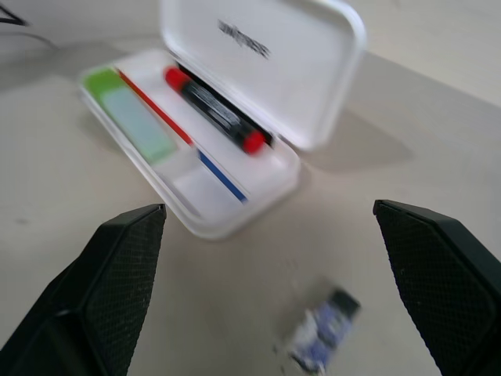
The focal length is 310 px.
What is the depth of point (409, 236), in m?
0.082
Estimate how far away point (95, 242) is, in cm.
6.9
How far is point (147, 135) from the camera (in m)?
0.248
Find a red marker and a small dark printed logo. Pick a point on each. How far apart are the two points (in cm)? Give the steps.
Red marker: pixel (237, 129), depth: about 23.4 cm
Small dark printed logo: pixel (230, 30), depth: about 23.8 cm
Difference across the image: about 7.8 cm
Depth difference = 23.8 - 23.4 = 0.4 cm
Total distance = sqrt(difference across the image^2 + depth difference^2) = sqrt(7.8^2 + 0.4^2) = 7.8 cm
